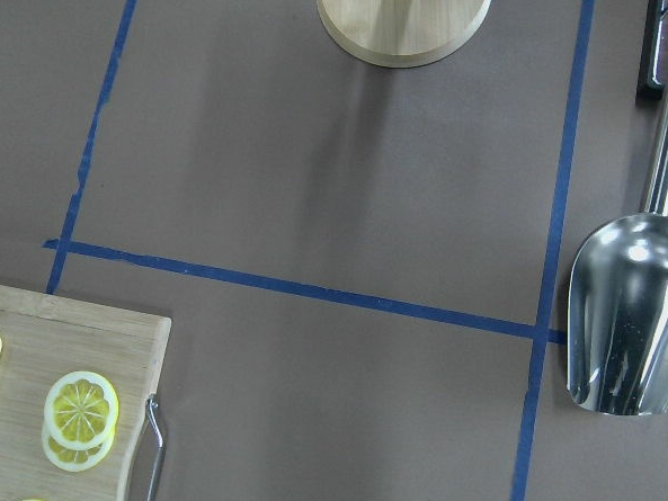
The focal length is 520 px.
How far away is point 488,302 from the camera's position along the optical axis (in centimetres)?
40.8

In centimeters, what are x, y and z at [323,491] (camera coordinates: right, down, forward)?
(-0.8, 18.4, 39.8)

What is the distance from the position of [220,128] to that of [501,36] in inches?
9.99

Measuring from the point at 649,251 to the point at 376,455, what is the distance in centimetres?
24.9

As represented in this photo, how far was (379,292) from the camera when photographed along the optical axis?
16.44 inches

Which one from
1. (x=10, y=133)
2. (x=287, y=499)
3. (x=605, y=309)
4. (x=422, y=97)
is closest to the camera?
(x=605, y=309)

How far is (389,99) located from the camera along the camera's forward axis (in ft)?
1.453

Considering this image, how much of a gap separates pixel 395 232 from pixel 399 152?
0.068m

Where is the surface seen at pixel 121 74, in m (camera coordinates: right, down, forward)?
(-0.192, -0.159, 0.472)

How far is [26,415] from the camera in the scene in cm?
41.4

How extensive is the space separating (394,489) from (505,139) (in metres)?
0.291

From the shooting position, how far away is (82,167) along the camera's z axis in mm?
461

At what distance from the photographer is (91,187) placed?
457 mm

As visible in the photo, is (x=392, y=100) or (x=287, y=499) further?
(x=392, y=100)

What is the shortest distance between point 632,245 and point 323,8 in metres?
0.314

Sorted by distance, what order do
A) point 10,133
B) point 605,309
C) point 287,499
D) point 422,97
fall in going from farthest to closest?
point 10,133
point 422,97
point 287,499
point 605,309

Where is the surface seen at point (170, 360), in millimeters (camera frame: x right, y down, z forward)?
(-133, 90, 426)

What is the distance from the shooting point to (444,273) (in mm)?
415

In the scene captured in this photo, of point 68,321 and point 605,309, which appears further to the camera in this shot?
point 68,321

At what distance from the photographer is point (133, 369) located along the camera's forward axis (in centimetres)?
41.1

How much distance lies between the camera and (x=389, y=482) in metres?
0.394

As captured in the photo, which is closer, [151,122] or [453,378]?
[453,378]

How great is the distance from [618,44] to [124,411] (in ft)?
1.638
